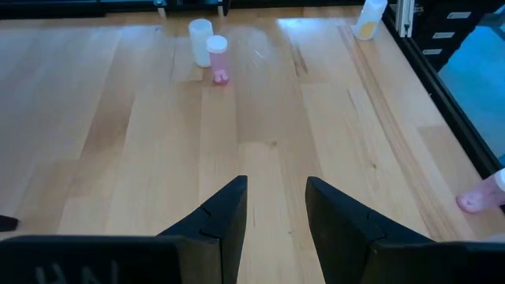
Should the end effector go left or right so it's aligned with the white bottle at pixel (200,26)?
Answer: left
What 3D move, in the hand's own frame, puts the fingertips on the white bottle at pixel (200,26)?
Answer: 3.3 inches to the left / 3.5 inches up / 11.1 inches forward
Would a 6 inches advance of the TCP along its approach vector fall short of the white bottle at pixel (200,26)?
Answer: yes
